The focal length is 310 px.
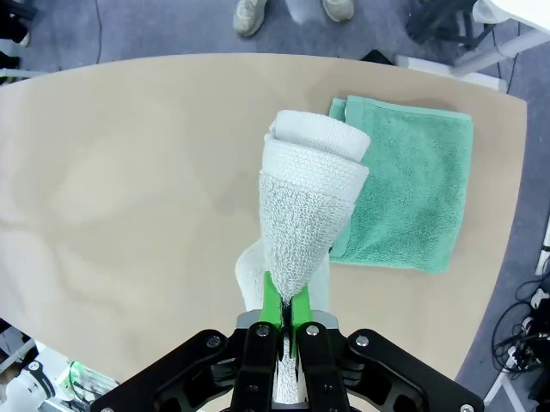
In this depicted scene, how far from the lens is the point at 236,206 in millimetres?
393

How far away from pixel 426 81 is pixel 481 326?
1485 millimetres

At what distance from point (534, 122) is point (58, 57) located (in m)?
2.495

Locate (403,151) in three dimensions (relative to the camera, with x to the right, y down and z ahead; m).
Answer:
(0.142, -0.069, 0.325)

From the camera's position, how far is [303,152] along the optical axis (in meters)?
0.121

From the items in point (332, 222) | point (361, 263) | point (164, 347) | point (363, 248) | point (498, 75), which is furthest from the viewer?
point (498, 75)

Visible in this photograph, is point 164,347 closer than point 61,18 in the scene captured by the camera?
Yes

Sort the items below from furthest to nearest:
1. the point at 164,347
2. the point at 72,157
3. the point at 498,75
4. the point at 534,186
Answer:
1. the point at 534,186
2. the point at 498,75
3. the point at 164,347
4. the point at 72,157

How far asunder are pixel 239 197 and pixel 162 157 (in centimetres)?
11.9

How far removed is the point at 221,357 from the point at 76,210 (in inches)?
18.45

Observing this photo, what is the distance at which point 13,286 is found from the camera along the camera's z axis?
0.536 m

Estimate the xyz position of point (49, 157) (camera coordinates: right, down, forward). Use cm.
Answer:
(-39.1, -9.5, 43.0)

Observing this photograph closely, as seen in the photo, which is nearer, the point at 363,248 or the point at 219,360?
the point at 219,360

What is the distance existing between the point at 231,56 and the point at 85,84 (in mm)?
244

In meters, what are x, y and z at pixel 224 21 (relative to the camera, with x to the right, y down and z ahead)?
(-0.222, -0.825, 1.151)

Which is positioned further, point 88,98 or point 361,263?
point 88,98

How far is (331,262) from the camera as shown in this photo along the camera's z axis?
1.282 ft

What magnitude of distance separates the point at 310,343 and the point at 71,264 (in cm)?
53.5

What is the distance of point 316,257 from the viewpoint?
133mm

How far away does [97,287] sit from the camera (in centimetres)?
47.0

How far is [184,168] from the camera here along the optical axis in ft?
1.289

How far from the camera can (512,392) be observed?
112.6 centimetres

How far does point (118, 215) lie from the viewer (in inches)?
16.81
